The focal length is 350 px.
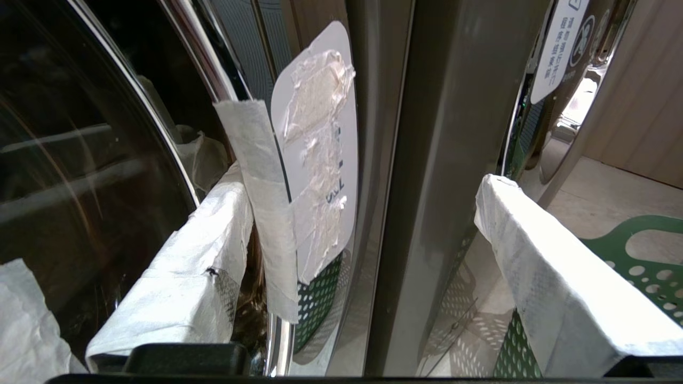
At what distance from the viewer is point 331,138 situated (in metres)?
0.118

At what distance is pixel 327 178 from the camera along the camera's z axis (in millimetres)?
122
